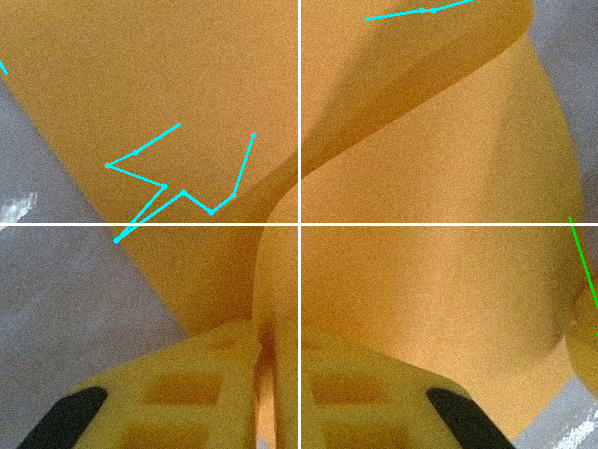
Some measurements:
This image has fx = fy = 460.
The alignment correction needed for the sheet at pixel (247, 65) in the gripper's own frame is 0.1 inches to the left and 2.1 inches up.
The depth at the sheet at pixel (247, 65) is 3.4 inches.
